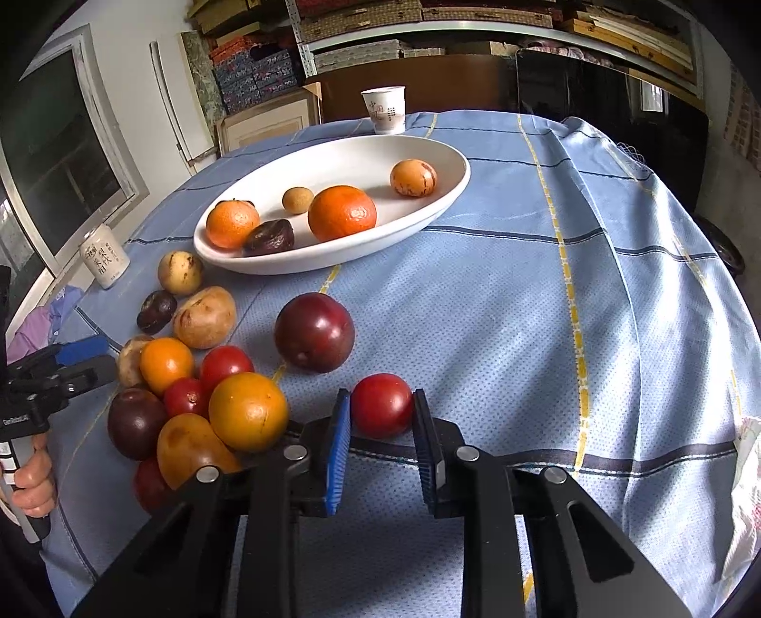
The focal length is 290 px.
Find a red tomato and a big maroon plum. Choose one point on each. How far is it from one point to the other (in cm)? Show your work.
Red tomato: pixel (381, 412), depth ≈ 11.0 cm
Big maroon plum: pixel (314, 330), depth ≈ 13.0 cm
Gap in the image plane ≈ 4.4 cm
Depth gap = 13.0 - 11.0 = 2.0 cm
Total distance = √(gap in the image plane² + depth gap²) = √(4.4² + 2.0²) = 4.8 cm
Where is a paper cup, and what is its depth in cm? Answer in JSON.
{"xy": [383, 111], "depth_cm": 38.3}
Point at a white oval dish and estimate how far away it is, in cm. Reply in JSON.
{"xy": [427, 209], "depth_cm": 16.7}
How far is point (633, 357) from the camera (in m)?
0.111
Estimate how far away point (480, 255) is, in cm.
18.9
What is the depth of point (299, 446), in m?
0.078
